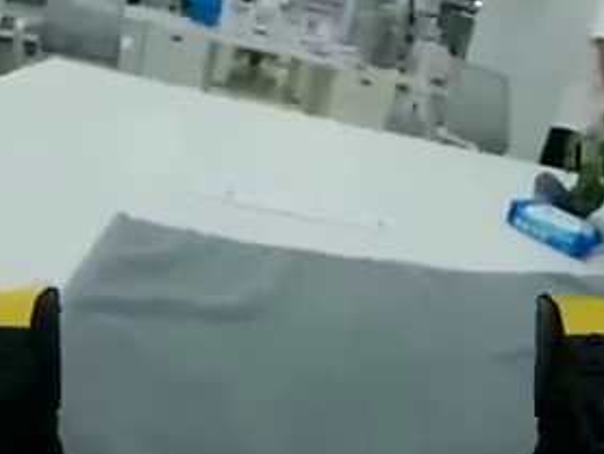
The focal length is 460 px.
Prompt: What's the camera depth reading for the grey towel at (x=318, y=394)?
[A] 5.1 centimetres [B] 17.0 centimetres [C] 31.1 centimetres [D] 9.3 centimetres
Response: C

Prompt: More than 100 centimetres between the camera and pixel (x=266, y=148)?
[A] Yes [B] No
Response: B

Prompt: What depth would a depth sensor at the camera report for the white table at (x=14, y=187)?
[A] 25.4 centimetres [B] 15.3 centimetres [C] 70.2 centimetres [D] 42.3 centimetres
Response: D

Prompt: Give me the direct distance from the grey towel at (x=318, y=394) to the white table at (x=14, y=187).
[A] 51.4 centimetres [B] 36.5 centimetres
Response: B

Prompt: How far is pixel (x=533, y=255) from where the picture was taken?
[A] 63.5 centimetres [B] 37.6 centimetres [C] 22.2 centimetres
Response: A

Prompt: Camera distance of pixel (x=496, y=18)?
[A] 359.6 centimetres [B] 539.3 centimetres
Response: A

